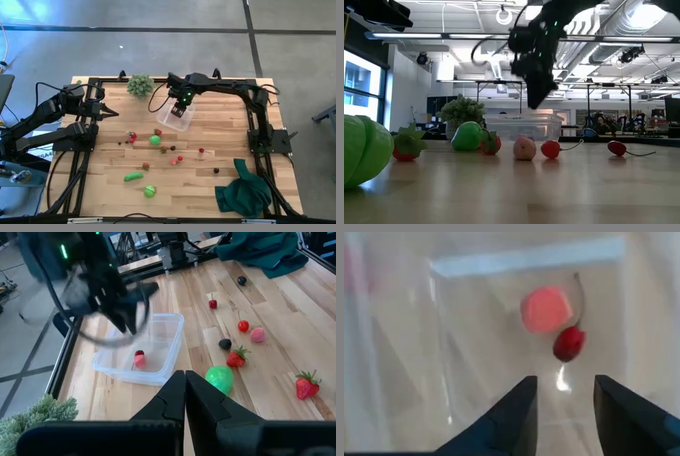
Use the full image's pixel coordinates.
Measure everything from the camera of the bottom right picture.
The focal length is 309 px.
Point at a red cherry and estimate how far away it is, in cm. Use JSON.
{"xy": [569, 343], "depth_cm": 18.5}
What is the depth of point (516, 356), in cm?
19.8
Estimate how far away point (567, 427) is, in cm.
20.2
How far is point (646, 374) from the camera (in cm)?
19.2
